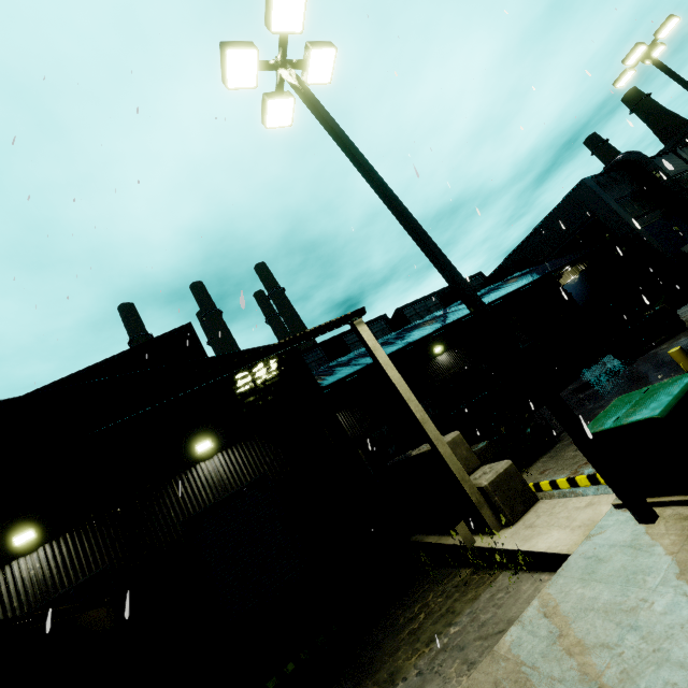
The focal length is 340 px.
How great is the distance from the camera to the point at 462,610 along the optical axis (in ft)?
20.1

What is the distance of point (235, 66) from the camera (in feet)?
21.3

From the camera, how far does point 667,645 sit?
2.78 m

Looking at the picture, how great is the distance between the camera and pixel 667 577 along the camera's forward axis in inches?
132

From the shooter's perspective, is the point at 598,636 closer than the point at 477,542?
Yes

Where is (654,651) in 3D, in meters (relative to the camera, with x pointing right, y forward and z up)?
(2.52, 2.79, -2.50)

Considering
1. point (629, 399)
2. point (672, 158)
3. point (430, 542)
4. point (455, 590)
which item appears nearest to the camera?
point (629, 399)

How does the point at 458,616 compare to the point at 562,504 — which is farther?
the point at 562,504

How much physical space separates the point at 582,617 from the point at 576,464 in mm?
4867

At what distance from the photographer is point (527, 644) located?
11.9ft

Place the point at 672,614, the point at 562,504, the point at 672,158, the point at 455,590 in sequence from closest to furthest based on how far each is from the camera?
the point at 672,614
the point at 562,504
the point at 455,590
the point at 672,158

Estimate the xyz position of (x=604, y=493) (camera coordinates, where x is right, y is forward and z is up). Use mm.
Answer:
(4514, 5957, -2597)

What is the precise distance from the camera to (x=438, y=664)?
5.16 meters

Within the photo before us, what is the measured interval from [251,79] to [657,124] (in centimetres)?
7774

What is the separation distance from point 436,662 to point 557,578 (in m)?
2.46

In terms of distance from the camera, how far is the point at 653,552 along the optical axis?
3770 mm

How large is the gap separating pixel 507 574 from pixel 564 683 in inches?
145

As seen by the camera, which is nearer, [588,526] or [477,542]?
[588,526]

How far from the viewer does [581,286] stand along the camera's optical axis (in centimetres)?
2717

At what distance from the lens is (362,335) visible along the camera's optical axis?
838cm

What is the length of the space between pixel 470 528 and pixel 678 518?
480 cm

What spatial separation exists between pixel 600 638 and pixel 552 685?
0.63m

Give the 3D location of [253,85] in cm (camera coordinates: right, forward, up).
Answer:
(-183, 693, 521)
